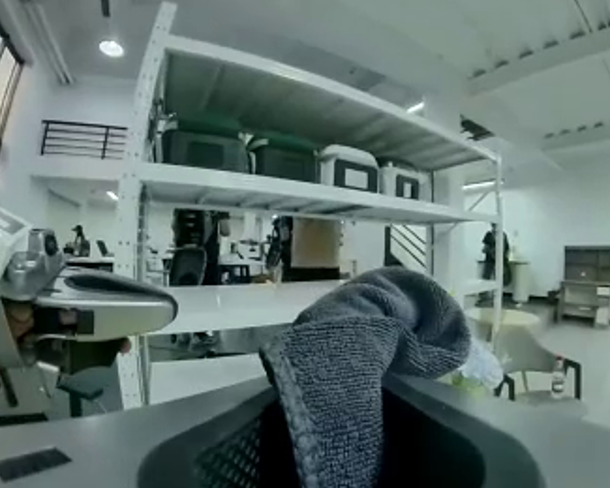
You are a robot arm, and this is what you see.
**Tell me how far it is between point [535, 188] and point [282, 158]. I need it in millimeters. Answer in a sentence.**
The actual distance between point [535, 188] and point [282, 158] is close to 4954mm.

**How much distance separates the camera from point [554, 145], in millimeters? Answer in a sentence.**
The distance between the lens and point [554, 145] is 2850mm.

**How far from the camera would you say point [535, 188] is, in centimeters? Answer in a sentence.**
In this image, the depth of point [535, 188] is roughly 386.4cm.

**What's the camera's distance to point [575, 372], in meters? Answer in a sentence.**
The distance between the lens and point [575, 372] is 1.013m.

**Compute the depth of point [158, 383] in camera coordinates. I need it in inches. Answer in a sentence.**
The camera sees point [158, 383] at a depth of 40.8in.

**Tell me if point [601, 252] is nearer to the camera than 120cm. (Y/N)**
N

